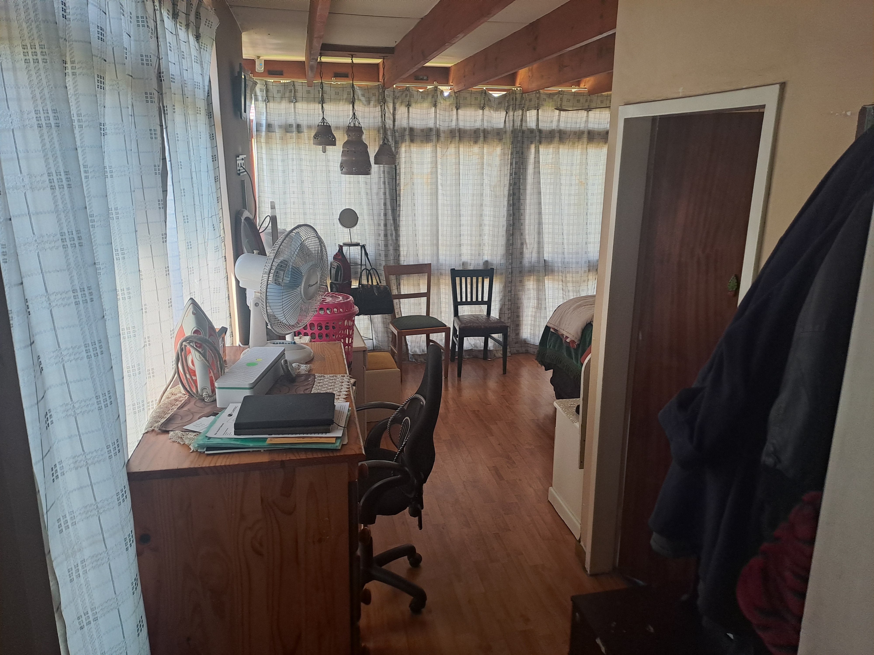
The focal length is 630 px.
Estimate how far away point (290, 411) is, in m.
1.472
